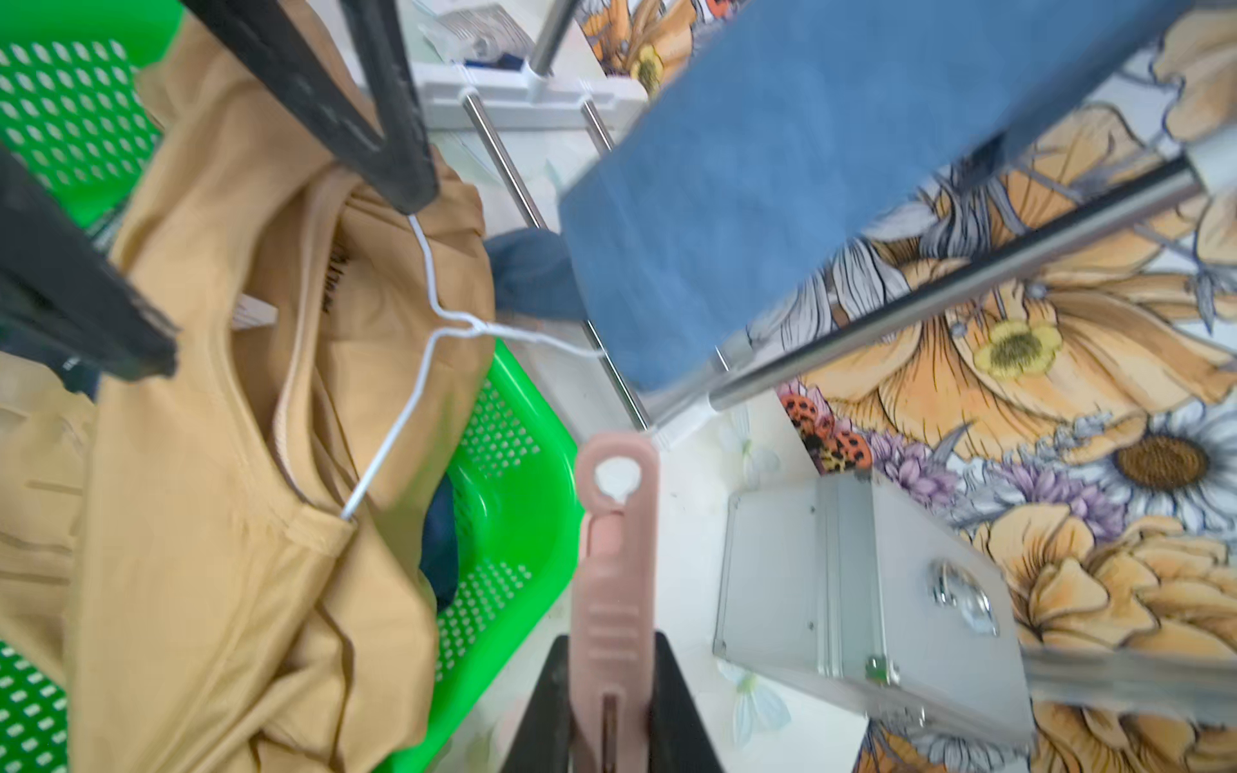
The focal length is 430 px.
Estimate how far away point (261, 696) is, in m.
0.159
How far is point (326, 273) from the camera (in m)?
0.230
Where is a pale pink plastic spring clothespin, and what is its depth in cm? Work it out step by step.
Position in the image: (612, 586)
Edge pixels: (572, 602), (653, 604)
Size in the image = √((653 - 572)² + (604 - 602)²) = 81 px
Actual size ≈ 1.4 cm
Depth = focal length · actual size / size in the image = 430 · 1.4 / 81 = 7.4 cm
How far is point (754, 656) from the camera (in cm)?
38.8
